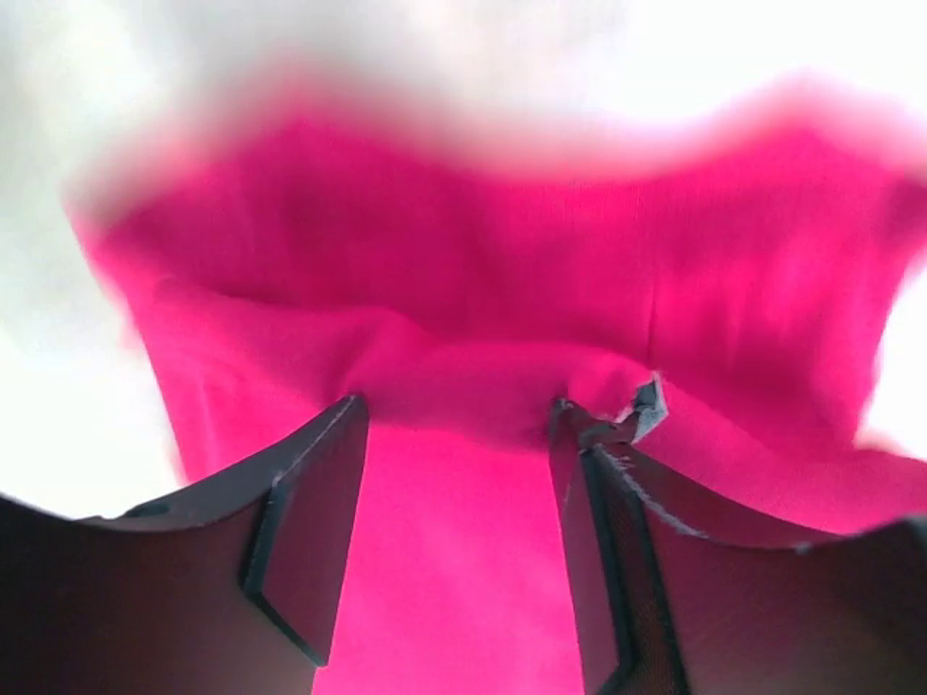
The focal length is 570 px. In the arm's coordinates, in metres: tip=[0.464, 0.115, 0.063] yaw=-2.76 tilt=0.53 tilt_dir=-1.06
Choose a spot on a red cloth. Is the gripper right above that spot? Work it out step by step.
Red cloth: pixel (329, 264)
Where the gripper would land: (459, 392)
Gap right in the picture ≈ -0.042 m
Gap up in the picture ≈ 0.032 m
Picture right, in the arm's axes = (cos(yaw), sin(yaw)) = (cos(-2.76), sin(-2.76)) = (-0.928, -0.372)
Picture up, in the arm's axes = (-sin(yaw), cos(yaw)) = (0.372, -0.928)
Move = gap right × picture right + gap up × picture up = -0.042 × (-0.928, -0.372) + 0.032 × (0.372, -0.928) = (0.051, -0.014) m
Target = tip + move = (0.464, 0.115) + (0.051, -0.014) = (0.515, 0.101) m
Distance to move = √(0.051² + (-0.014)²) = 0.053 m
Lined up (within 0.02 m)? 0.053 ≥ 0.02, so no
